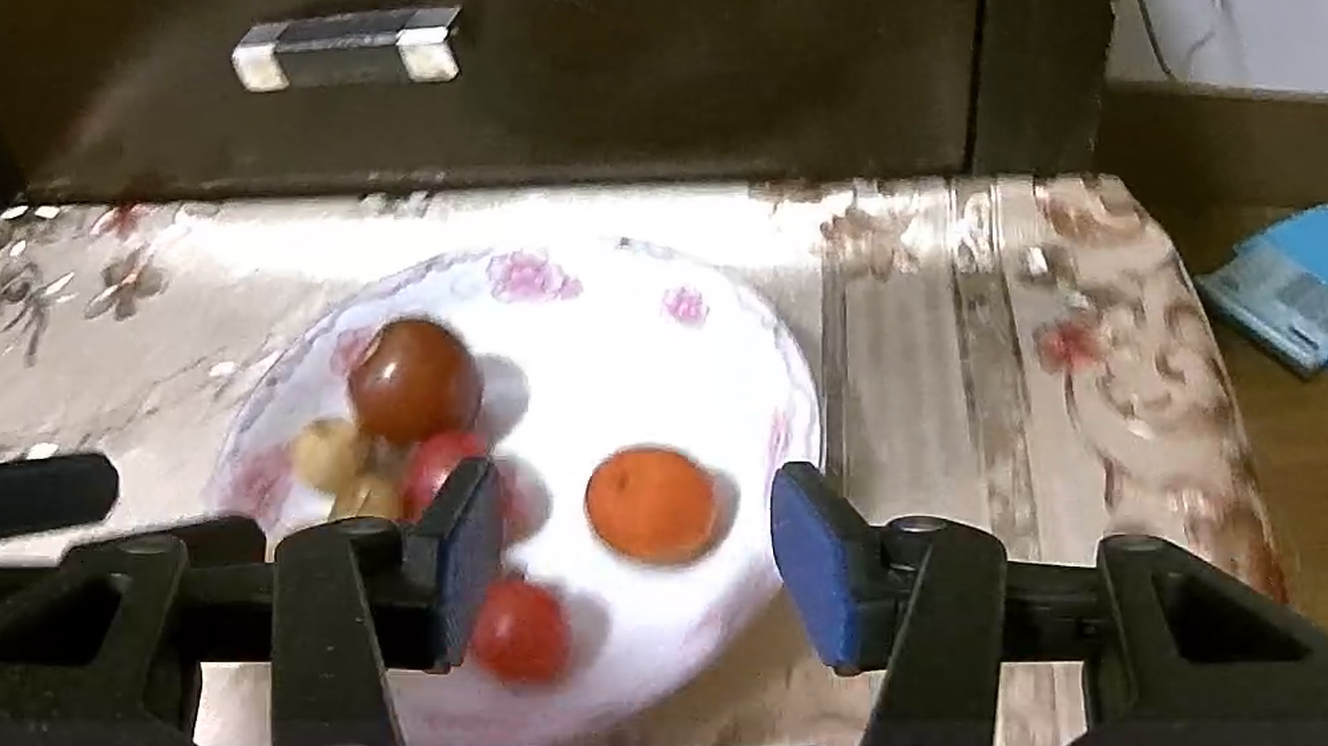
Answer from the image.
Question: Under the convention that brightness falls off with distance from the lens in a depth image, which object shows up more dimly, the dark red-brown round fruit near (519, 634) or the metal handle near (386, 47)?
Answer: The metal handle.

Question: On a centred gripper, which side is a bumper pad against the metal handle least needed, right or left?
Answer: Right.

